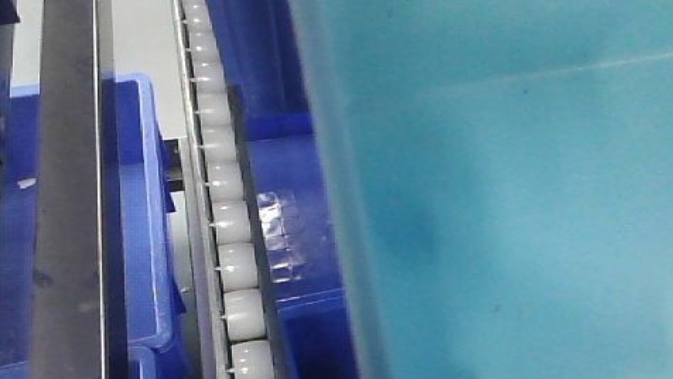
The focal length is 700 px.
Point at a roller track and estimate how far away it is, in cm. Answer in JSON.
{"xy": [235, 308], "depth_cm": 43.7}
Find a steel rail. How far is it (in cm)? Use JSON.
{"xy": [64, 323], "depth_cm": 36.1}
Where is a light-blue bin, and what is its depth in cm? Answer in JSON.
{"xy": [615, 251], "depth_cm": 21.0}
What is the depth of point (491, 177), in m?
0.219
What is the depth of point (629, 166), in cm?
21.3
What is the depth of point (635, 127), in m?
0.216
